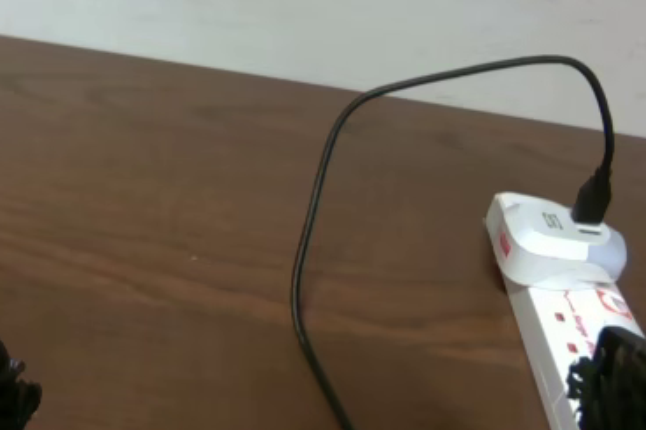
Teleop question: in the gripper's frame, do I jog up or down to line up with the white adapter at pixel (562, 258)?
down
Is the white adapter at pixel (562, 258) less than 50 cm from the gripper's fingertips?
yes
